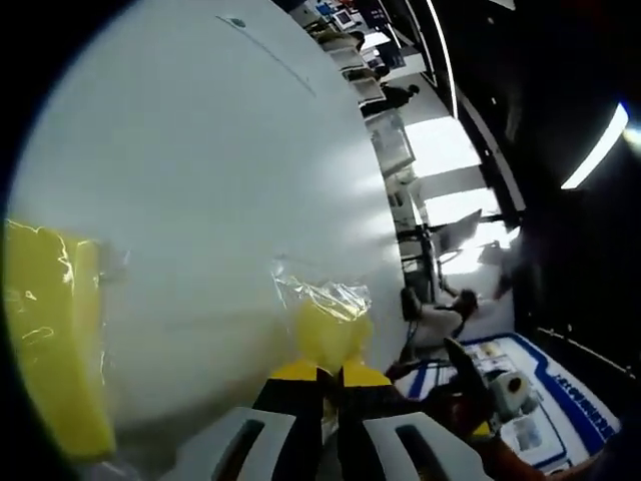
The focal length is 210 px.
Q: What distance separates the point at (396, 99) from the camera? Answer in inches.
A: Roughly 93.6 in
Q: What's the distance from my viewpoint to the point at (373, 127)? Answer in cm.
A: Roughly 106.5 cm
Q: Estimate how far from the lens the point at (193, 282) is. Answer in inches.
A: Roughly 4.4 in
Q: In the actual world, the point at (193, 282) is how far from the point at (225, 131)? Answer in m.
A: Roughly 0.129 m
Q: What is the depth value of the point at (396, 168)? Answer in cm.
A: Roughly 131.8 cm
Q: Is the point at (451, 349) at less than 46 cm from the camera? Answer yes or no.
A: Yes
